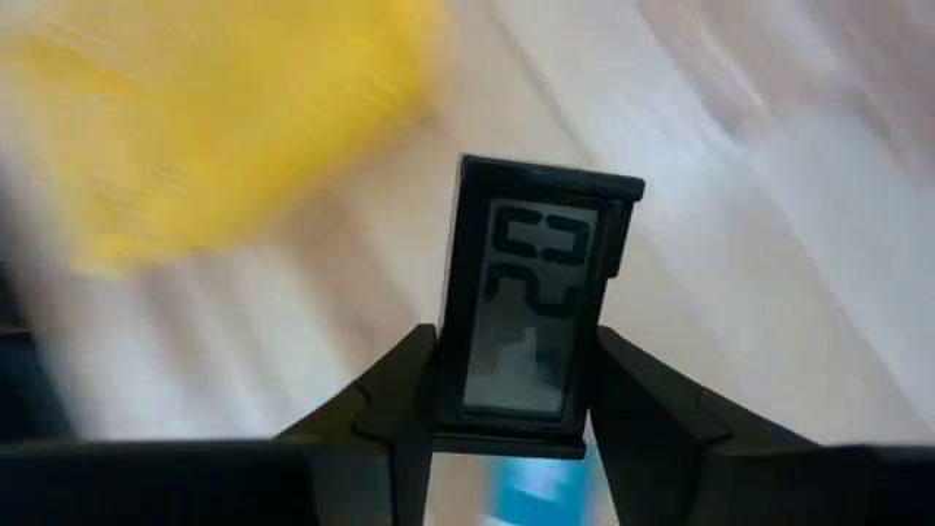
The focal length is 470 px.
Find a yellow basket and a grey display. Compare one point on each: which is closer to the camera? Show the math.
Yellow basket: at (193, 103), depth ~ 22.8 cm
Grey display: at (541, 234), depth ~ 8.9 cm
Depths: 8.9 < 22.8
Answer: grey display
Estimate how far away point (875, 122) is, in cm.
16.5
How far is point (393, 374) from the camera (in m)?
0.078
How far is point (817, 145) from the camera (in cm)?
16.9
